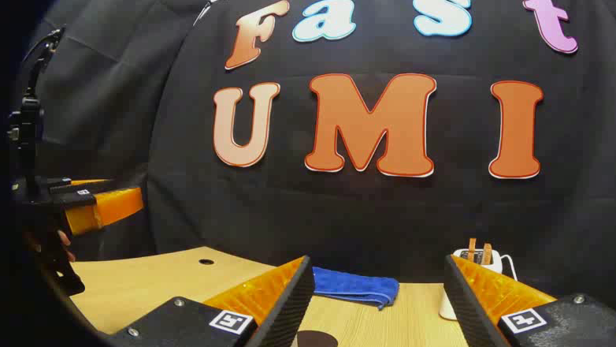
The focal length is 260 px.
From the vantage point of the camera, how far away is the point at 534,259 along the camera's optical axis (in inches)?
16.42

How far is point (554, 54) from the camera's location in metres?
0.37

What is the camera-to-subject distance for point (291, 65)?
723 millimetres

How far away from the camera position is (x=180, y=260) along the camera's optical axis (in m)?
0.70

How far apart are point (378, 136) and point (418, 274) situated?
0.42 m

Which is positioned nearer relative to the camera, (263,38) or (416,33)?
(416,33)

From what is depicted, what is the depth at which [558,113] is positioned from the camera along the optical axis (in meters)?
0.38

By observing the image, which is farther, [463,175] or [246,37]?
[246,37]

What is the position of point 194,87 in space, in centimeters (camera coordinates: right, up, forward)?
(-48.4, 36.5, 90.5)

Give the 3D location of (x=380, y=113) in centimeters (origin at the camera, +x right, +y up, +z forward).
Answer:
(17.5, 16.7, 58.9)

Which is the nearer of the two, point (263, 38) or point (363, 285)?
point (363, 285)

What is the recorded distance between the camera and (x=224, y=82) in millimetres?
840

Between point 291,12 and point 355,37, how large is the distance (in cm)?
32.7

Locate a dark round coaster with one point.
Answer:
[317,341]

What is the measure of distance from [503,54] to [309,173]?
65.7cm

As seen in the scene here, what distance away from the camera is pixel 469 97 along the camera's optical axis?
49.3cm

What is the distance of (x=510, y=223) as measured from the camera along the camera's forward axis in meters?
0.45

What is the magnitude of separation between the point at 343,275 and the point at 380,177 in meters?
0.32
